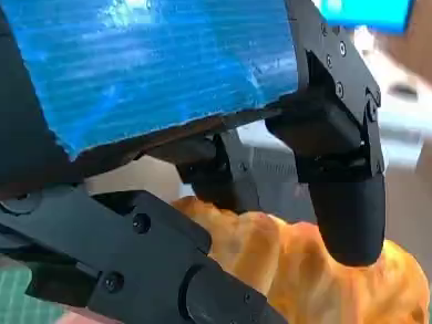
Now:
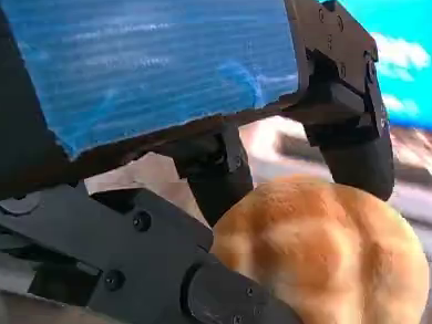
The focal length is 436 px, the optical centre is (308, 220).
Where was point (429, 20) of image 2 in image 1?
out of view
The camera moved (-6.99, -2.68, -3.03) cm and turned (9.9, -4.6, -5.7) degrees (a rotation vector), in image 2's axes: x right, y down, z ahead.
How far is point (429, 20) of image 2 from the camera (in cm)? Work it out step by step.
In image 1: out of view, so can't triangulate
Estimated depth ≈ 111.6 cm
